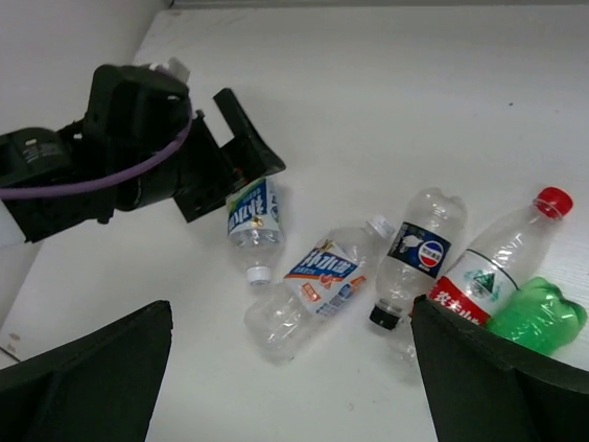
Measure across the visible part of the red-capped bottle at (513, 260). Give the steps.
True size ≈ 6.1 cm
Opposite edges: (483, 231), (531, 277)
Size in pixels = √((531 − 483)² + (277 − 231)²) = 66 px
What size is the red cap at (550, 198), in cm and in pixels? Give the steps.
True size ≈ 3.1 cm
Opposite edges: (542, 190), (565, 214)
Size in pixels = √((565 − 542)² + (214 − 190)²) = 33 px
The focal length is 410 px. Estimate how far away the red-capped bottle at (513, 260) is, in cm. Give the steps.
Distance from the camera = focal length × true size / size in pixels = 410 × 6.1 / 66 = 37.9 cm
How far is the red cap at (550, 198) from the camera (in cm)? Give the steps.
Distance from the camera = focal length × true size / size in pixels = 410 × 3.1 / 33 = 38.5 cm
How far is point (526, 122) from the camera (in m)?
0.47
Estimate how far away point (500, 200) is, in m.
0.46
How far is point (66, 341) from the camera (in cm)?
64.7
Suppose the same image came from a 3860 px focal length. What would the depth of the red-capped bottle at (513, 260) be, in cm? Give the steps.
Distance from the camera = focal length × true size / size in pixels = 3860 × 6.1 / 66 = 356.8 cm
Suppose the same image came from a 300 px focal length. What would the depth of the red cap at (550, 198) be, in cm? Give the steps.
Distance from the camera = focal length × true size / size in pixels = 300 × 3.1 / 33 = 28.2 cm
